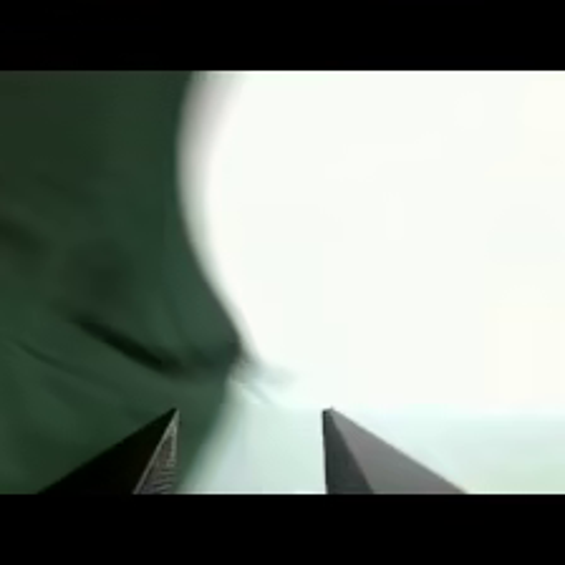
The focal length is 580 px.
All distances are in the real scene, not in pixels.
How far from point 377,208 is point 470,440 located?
0.459 feet

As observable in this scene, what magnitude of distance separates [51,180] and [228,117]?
0.218ft

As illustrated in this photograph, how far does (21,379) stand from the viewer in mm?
256

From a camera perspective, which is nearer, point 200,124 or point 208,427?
point 200,124

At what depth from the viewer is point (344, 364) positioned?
0.256 meters

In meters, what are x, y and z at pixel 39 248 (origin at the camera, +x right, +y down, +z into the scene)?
(-0.079, -0.025, 0.221)

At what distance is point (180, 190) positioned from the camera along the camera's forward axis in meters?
0.209

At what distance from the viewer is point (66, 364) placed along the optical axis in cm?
25.2

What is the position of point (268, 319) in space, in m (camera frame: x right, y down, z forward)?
(0.010, 0.002, 0.241)

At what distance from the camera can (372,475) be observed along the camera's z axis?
0.146 metres

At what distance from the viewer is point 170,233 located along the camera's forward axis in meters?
0.218

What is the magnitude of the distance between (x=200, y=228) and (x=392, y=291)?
82mm

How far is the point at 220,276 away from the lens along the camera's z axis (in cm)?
22.9

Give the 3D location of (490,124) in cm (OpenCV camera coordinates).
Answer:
(8.5, -6.6, 20.1)

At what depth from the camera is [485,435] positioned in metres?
0.286

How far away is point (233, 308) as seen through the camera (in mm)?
237

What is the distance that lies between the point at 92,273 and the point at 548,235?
177 mm

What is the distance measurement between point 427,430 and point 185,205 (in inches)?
6.41

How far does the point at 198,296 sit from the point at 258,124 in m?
0.072

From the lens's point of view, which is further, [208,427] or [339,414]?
[208,427]
